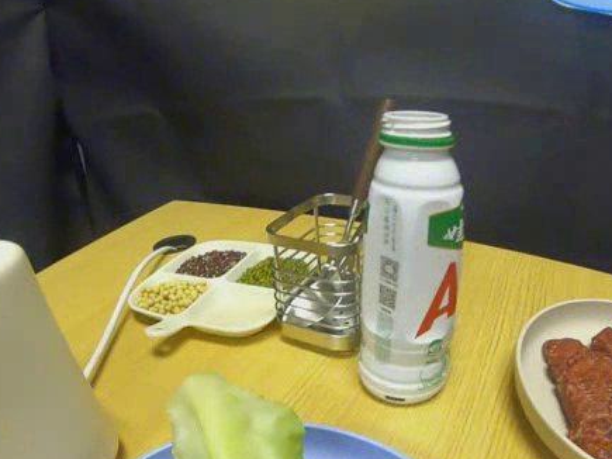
the spot at 182,211 further from lens than the table at 474,442
Answer yes or no.
=> Yes.
Is the distance from the camera to the spot at 432,323 smaller than the distance from the camera to the booth wall at 221,61? Answer yes or no.
=> Yes.
Could you estimate how far the spot at 486,37 is from the camera? A rough figure will do.
=> Roughly 0.48 m from the viewpoint.
I want to know how far the spot at 110,152 is from the camera. A rough figure will do.
=> It's roughly 0.78 m from the lens.
